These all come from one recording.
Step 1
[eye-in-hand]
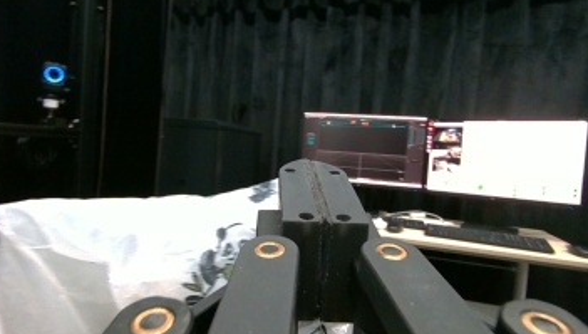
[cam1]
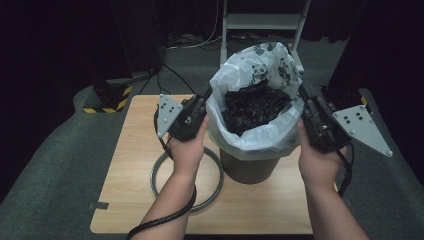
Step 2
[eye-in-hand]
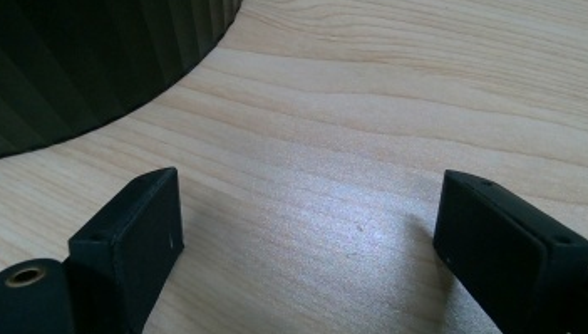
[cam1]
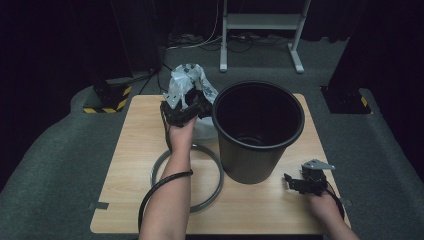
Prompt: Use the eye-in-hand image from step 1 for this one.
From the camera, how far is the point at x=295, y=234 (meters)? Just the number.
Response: 0.08

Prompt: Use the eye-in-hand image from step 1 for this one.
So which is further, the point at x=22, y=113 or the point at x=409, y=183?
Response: point at x=409, y=183

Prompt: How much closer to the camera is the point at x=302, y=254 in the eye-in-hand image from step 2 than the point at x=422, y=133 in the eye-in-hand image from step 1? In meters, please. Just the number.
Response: 1.66

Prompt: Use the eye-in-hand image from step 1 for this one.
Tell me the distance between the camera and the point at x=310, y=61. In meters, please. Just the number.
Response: 2.16

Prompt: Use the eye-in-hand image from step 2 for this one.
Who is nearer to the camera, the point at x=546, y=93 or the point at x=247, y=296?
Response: point at x=247, y=296

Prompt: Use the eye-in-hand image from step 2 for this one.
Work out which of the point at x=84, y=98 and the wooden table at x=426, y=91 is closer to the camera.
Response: point at x=84, y=98

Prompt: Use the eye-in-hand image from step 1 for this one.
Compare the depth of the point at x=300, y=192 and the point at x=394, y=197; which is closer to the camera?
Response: point at x=300, y=192

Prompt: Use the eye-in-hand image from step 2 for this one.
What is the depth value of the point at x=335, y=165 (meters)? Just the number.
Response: 0.12

